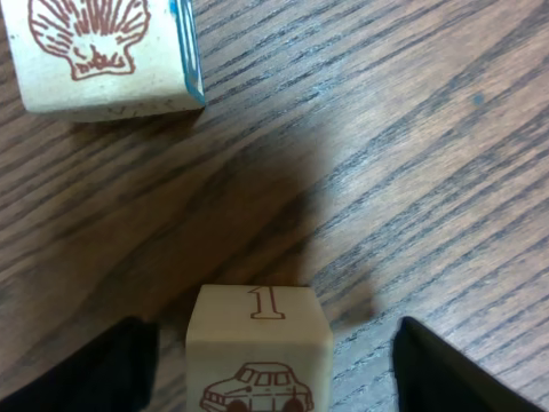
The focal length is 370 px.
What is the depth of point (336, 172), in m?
0.100
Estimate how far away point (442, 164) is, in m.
0.101
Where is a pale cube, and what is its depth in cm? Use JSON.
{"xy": [261, 337], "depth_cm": 7.7}
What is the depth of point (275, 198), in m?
0.101
